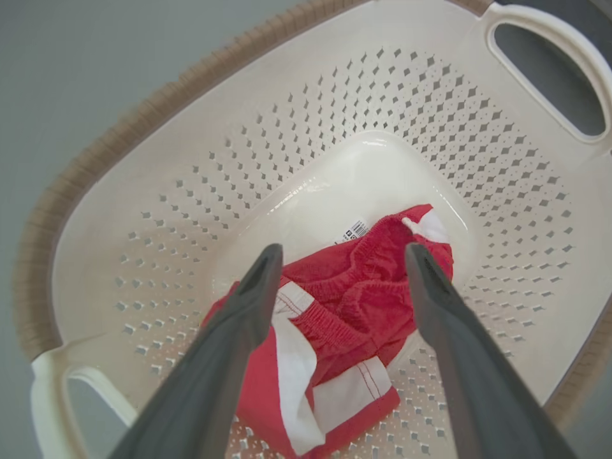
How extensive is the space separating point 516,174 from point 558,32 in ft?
0.315

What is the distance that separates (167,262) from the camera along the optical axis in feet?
0.695

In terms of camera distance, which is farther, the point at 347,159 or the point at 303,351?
the point at 347,159

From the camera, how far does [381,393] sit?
8.59 inches

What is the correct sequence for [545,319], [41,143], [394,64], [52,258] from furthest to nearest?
[41,143] > [394,64] > [545,319] > [52,258]

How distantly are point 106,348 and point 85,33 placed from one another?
0.307 metres

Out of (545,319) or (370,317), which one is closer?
(545,319)

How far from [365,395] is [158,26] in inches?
15.03

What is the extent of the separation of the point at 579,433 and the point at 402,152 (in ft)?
1.088

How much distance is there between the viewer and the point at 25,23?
306 millimetres

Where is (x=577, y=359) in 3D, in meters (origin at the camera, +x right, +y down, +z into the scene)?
(0.137, 0.066, 0.135)

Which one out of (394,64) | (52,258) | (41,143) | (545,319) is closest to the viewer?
(52,258)

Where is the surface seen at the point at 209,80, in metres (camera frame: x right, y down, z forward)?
(-0.045, -0.071, 0.155)

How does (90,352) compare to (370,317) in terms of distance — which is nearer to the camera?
(90,352)

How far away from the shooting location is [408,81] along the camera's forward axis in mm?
235

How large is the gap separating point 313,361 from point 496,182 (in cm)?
19.8

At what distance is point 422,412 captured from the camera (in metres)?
0.197

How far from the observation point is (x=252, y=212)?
27.7 centimetres

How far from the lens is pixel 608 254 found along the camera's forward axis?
0.520 ft

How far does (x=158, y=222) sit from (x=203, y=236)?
50mm

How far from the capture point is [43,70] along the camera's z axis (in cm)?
29.9

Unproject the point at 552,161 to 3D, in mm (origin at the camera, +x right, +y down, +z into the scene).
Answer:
(171, -48, 195)

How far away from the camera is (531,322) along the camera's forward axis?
0.582 ft
